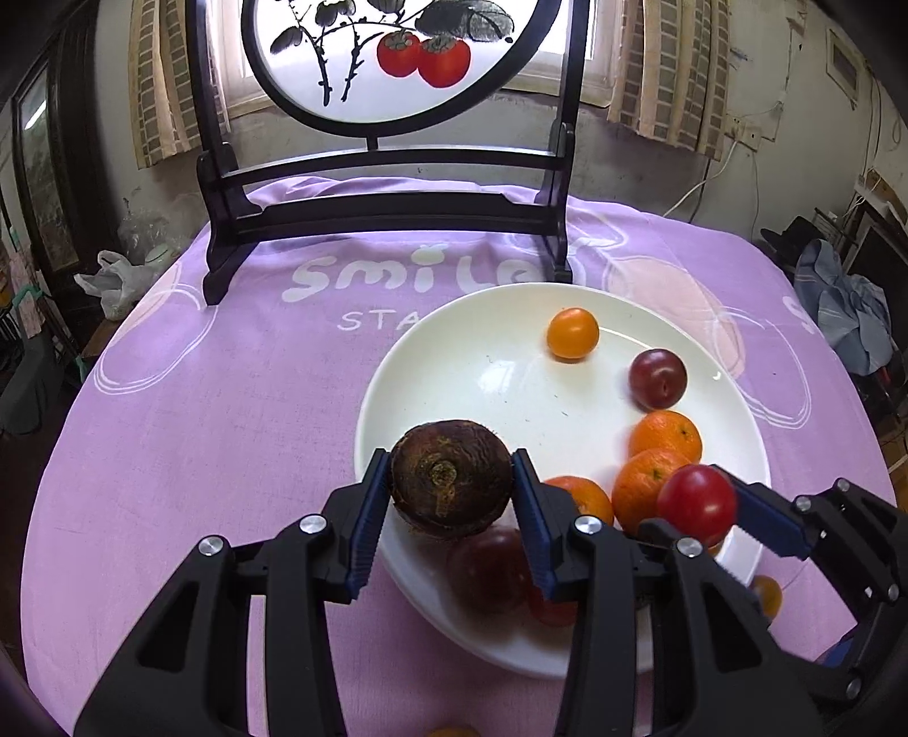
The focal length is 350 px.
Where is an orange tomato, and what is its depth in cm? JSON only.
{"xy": [572, 334], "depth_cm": 22.2}
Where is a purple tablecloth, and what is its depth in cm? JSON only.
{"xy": [199, 409], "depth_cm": 20.4}
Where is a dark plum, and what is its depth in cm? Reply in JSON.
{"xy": [657, 379], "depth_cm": 19.0}
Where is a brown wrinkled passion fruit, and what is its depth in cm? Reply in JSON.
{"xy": [452, 477], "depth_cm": 10.3}
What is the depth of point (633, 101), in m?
0.528
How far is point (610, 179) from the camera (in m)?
0.804
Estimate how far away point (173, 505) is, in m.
0.157
